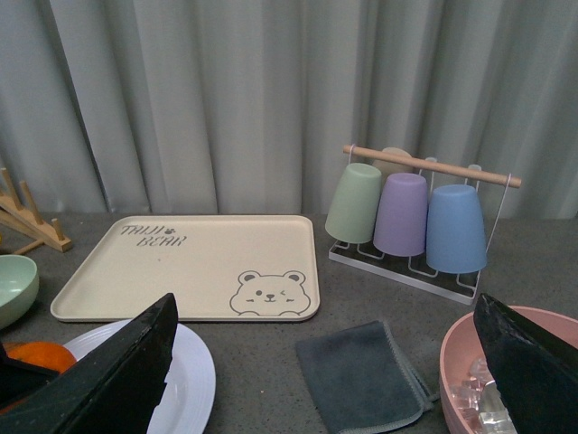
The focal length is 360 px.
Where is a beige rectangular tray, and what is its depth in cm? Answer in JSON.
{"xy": [229, 267], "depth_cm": 61.0}
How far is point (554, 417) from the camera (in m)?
0.074
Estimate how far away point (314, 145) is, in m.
0.718
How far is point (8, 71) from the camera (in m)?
0.615
